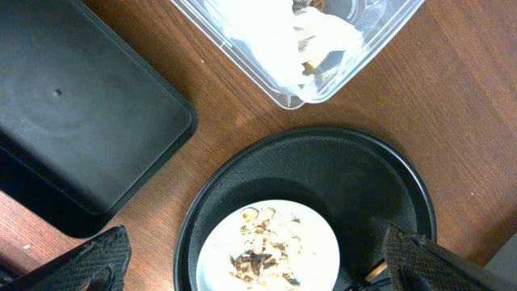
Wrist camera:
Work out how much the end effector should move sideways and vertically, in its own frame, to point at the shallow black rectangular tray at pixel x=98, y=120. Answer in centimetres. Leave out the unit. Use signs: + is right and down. [-18.0, 2.9]
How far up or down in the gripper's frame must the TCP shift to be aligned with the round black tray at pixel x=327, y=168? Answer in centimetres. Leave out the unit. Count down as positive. 10.7
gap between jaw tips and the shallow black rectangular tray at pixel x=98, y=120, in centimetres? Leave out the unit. 27.2
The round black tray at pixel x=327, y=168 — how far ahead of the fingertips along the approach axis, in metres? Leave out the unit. 0.228
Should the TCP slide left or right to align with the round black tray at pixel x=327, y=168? right
